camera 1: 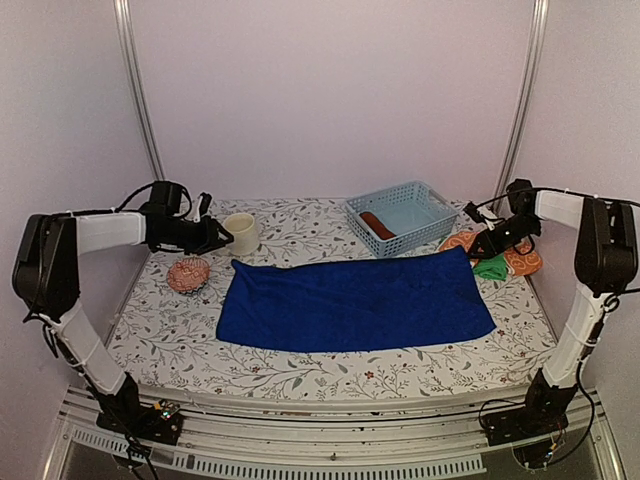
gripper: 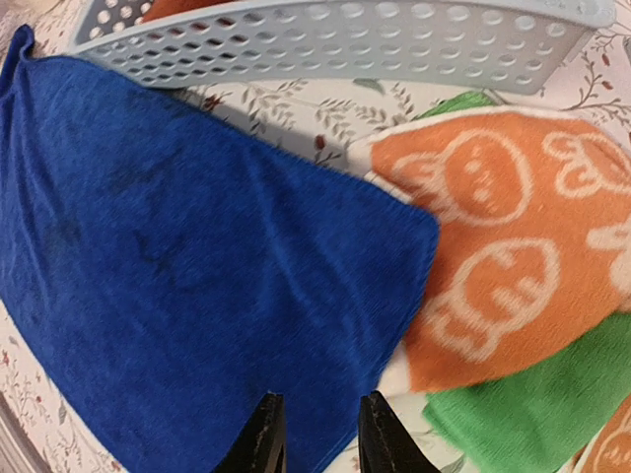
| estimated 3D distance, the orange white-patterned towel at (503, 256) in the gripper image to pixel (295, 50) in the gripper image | 14.0 cm |
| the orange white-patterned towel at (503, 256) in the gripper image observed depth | 11.8 cm |
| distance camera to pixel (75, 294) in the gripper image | 22.0 cm |
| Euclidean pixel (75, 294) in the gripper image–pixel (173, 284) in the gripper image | 10.7 cm |
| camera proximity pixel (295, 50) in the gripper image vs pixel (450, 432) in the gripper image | Pixel (450, 432) in the gripper image |
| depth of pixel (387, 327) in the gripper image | 13.2 cm |
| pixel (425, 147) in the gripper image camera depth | 15.3 cm |
